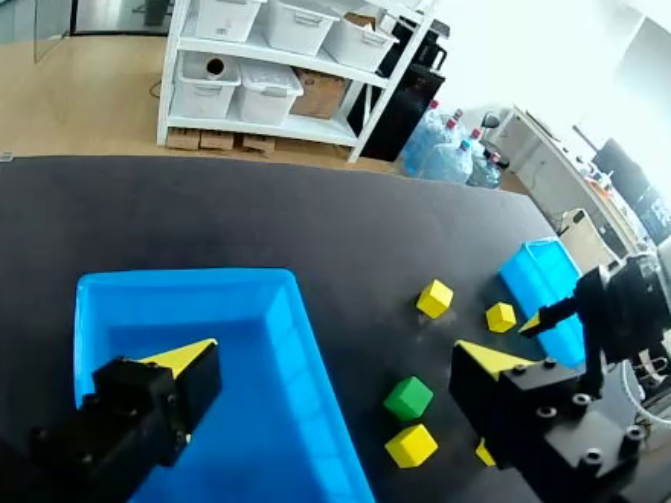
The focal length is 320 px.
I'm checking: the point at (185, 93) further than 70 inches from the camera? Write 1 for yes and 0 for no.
0

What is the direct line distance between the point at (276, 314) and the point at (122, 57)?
106.2 inches.

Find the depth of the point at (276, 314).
10.7 inches.

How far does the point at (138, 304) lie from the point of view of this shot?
8.4 inches.

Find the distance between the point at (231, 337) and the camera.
10.6 inches.

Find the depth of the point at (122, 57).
69.3 inches.

